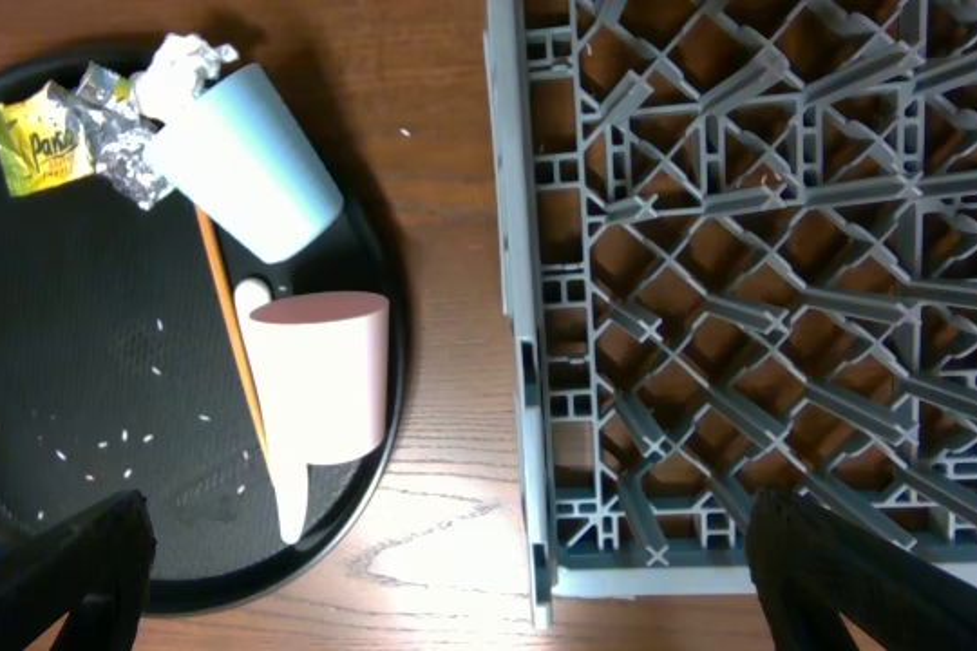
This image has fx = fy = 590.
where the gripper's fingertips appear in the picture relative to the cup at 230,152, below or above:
below
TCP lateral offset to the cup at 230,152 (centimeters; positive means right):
-11.1
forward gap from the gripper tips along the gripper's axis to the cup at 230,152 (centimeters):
23.0
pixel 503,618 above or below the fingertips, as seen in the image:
below
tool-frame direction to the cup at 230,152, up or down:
up
